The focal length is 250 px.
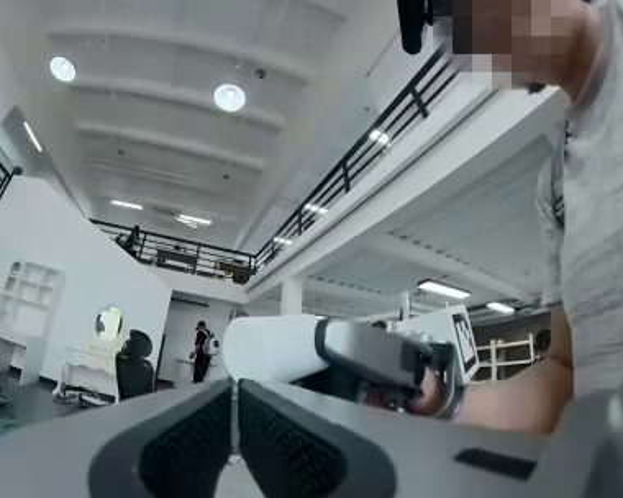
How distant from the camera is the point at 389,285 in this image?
486.4cm

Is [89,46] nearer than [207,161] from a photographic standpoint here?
Yes

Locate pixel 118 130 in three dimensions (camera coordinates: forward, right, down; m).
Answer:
(4.809, -4.755, -3.251)

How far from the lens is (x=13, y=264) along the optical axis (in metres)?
2.192

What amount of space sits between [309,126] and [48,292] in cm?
556.7

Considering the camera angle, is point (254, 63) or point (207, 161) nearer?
point (254, 63)

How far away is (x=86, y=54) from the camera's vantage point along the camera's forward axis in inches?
116.21

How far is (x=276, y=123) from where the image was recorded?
5528 mm

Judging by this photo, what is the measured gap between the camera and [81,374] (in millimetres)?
2362

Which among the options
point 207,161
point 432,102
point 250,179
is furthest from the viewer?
point 250,179

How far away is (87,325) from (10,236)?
2258mm

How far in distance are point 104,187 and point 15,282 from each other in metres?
5.785

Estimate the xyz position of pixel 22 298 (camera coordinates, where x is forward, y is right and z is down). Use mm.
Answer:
(2153, -4450, 784)

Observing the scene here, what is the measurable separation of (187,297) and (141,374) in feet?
14.840

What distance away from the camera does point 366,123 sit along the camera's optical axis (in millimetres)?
5283

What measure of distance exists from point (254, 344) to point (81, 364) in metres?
4.203

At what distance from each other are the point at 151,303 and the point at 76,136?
564.1 centimetres

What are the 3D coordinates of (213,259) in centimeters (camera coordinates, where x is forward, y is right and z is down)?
(604.6, -248.8, 27.0)

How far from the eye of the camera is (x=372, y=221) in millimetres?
2408

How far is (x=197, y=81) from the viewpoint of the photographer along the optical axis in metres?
4.304

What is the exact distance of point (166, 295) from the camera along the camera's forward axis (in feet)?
11.829

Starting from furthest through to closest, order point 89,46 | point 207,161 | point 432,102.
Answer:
point 207,161
point 89,46
point 432,102

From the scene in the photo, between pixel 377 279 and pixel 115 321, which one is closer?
pixel 115 321
